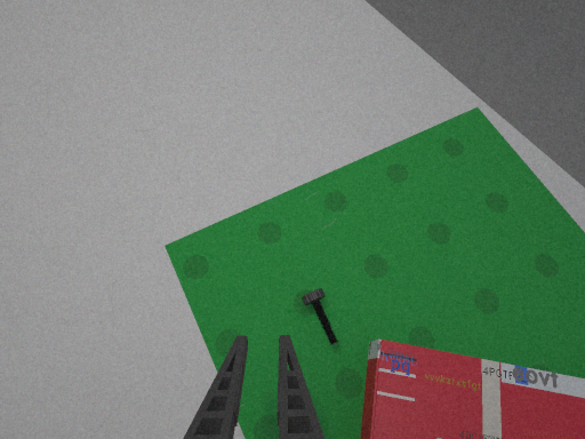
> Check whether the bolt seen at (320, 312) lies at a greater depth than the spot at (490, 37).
No.
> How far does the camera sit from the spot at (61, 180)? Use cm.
Roughly 22.0 cm.
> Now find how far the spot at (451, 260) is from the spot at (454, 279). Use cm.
Roughly 1.1 cm in a straight line.
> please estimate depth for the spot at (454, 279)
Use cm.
Approximately 20.9 cm.
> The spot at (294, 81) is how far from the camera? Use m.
I'd say 0.259 m.
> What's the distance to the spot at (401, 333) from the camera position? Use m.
0.196 m.
